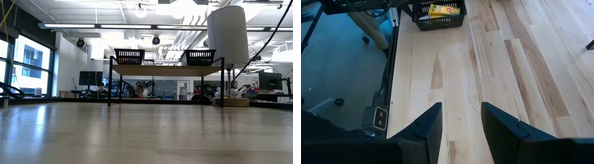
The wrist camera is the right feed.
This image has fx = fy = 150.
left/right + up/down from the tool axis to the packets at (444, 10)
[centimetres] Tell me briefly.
Go 2.9 centimetres left and 10.3 centimetres up.
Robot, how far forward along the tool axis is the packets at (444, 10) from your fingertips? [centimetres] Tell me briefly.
41.0 centimetres.
